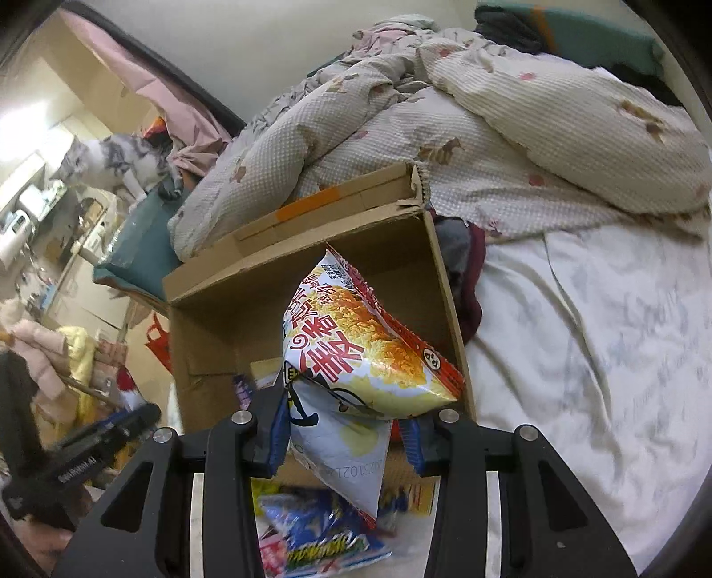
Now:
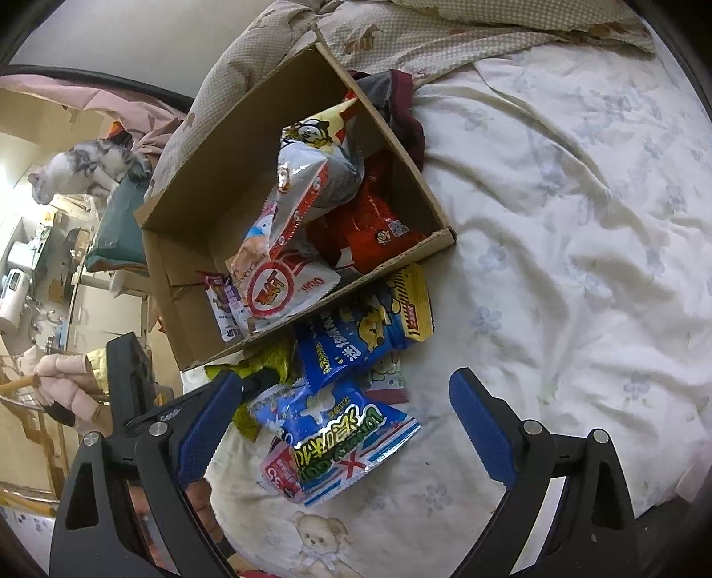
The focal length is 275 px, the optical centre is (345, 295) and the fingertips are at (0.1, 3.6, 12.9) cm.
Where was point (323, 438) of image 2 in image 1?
[317, 548]
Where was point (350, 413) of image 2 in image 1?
[344, 536]
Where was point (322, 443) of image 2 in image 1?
[315, 550]
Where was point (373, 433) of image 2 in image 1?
[355, 552]
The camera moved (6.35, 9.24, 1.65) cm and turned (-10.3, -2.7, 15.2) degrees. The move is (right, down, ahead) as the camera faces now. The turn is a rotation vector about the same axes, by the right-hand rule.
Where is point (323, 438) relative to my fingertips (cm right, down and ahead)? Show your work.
Match in image 1: (317, 548)
Lens distortion: too large to triangulate
Depth ≈ 18.0 cm
Right of the camera ≈ -1.6 cm
Down from the camera ≈ 10.4 cm
From the fingertips = (right, down, depth) - fingertips = (-1.6, 10.4, 18.0) - (0.1, 3.6, 12.9) = (-1.7, 6.8, 5.1) cm
Would the fingertips close on that exact spot? no
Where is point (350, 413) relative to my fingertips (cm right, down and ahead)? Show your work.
Match in image 1: (344, 536)
Lens distortion: too large to triangulate
Depth ≈ 18.6 cm
Right of the camera ≈ 0.4 cm
Down from the camera ≈ 8.5 cm
From the fingertips = (right, down, depth) - fingertips = (0.4, 8.5, 18.6) - (0.1, 3.6, 12.9) = (0.3, 4.9, 5.7) cm
Would the fingertips close on that exact spot? no
